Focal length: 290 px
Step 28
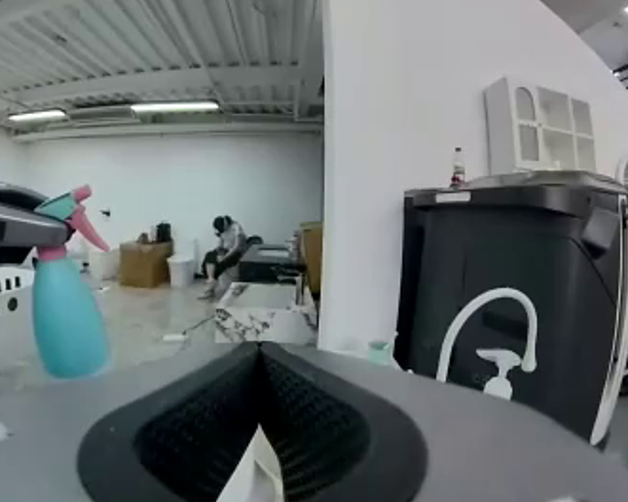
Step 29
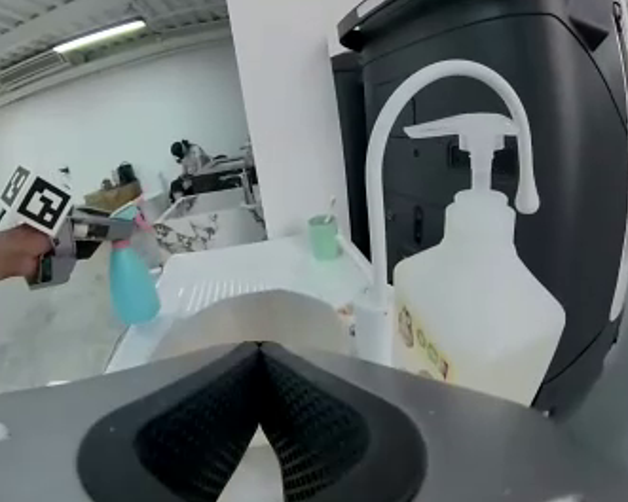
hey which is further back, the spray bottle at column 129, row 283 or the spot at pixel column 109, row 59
the spot at pixel column 109, row 59

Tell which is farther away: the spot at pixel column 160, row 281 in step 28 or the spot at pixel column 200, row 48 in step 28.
the spot at pixel column 160, row 281 in step 28

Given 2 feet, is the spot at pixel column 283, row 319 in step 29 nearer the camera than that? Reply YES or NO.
YES

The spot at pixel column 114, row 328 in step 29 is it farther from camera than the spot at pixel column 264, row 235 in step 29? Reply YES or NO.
YES

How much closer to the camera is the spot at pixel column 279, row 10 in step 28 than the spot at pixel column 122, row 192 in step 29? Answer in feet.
5.4 feet

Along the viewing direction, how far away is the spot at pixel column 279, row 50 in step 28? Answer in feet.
8.3 feet

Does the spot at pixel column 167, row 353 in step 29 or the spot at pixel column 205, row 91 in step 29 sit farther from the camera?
the spot at pixel column 205, row 91 in step 29

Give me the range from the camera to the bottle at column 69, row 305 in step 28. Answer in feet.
0.8 feet

